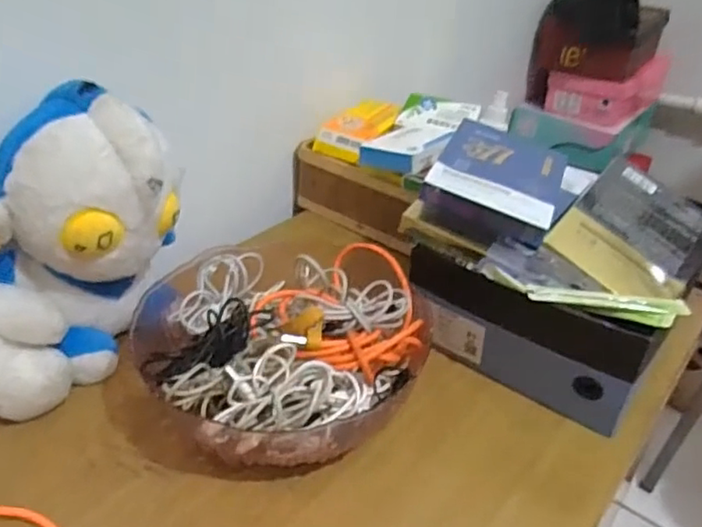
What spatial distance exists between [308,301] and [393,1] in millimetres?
735

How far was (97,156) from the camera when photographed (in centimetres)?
46.8

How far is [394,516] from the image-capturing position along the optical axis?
0.458 meters

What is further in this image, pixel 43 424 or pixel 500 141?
pixel 500 141

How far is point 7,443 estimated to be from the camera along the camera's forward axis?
50.0 cm

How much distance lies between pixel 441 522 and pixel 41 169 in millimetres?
401

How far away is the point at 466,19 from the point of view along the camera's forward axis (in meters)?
1.222

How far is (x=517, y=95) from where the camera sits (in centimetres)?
130.2

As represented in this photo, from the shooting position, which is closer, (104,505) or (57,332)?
(104,505)

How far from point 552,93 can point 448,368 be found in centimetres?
89.6

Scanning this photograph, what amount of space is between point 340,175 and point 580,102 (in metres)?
0.723

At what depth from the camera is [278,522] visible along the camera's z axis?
1.482 ft

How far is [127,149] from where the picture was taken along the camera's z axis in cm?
47.5

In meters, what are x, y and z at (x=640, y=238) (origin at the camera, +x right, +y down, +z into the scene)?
(0.273, -0.023, 0.566)

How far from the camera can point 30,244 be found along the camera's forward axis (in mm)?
481

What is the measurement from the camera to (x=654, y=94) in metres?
1.294

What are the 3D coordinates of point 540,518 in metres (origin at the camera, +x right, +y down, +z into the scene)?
(0.145, 0.196, 0.460)

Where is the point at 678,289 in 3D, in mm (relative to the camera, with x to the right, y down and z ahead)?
(296, 24, 542)

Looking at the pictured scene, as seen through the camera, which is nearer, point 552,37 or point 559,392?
point 559,392

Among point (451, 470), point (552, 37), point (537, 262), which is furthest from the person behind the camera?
point (552, 37)

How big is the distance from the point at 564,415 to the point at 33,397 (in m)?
0.455

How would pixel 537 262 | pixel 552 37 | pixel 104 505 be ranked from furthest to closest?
pixel 552 37 → pixel 537 262 → pixel 104 505

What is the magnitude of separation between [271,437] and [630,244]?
37.1 cm
